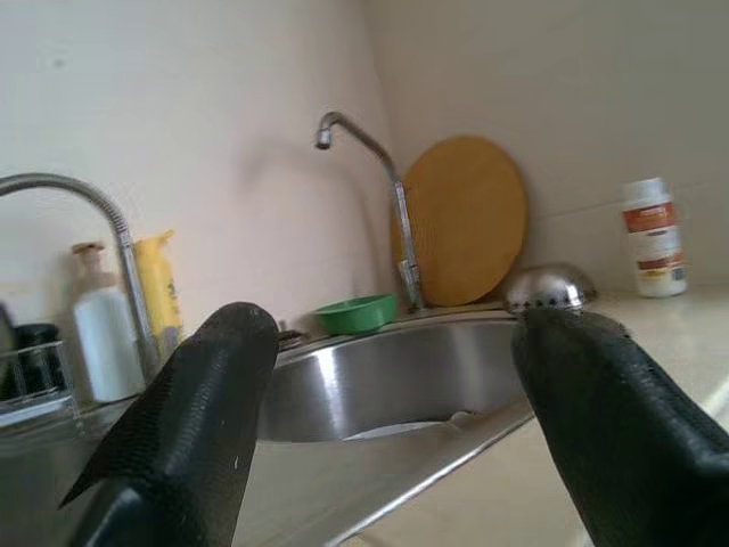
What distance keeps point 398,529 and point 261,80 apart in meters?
0.77

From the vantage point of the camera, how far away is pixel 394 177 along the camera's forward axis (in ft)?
2.59

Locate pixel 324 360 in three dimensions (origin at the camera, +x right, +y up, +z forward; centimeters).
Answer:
(-6.1, -12.1, 65.3)

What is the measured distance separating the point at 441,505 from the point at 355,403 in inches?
18.98

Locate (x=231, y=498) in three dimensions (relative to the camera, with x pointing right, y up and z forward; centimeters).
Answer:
(-2.2, -3.6, 7.5)

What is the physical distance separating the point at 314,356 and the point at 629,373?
59.9 cm

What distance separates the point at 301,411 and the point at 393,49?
0.68 meters

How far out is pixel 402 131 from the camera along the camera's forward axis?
88.6 centimetres

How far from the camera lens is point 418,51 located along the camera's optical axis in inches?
32.94

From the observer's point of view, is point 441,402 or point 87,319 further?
point 441,402

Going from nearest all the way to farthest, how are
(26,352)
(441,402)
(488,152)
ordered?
(26,352), (441,402), (488,152)

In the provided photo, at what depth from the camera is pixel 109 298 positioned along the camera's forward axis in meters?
0.55

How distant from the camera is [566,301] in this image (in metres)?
0.56

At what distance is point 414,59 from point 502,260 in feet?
1.36

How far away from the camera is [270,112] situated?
782 millimetres

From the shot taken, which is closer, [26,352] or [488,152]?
[26,352]

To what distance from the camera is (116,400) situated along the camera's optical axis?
1.792ft

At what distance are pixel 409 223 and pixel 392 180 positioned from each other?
7.9cm

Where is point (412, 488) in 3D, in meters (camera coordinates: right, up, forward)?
(0.020, -0.093, 0.203)

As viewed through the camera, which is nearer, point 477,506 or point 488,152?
point 477,506

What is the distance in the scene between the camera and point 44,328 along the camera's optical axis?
1.746 ft

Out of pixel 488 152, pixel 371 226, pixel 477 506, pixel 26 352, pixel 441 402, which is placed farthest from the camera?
pixel 371 226

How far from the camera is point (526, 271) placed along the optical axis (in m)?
0.62
